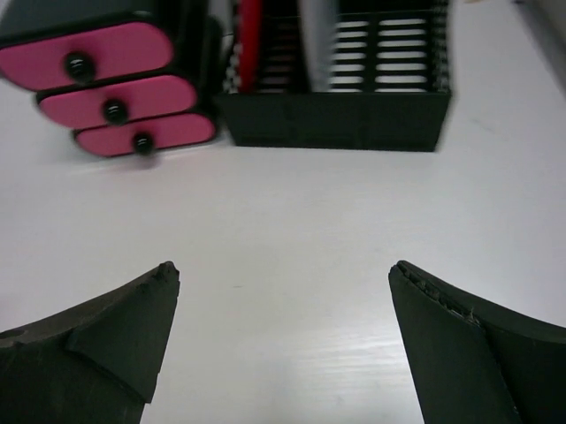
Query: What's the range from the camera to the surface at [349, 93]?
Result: It's about 35 cm away.
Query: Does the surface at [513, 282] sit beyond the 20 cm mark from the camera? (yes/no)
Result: yes
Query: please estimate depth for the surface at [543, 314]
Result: 30 cm, roughly.
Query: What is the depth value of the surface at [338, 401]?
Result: Estimated at 30 cm.
